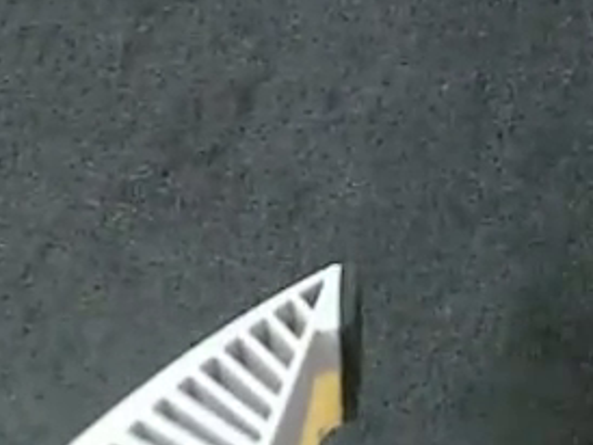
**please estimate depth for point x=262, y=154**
18.7 centimeters.

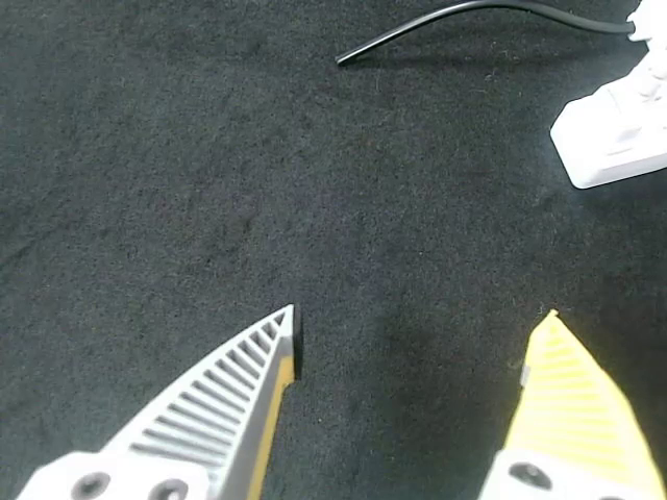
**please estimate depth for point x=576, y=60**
20.1 centimeters.

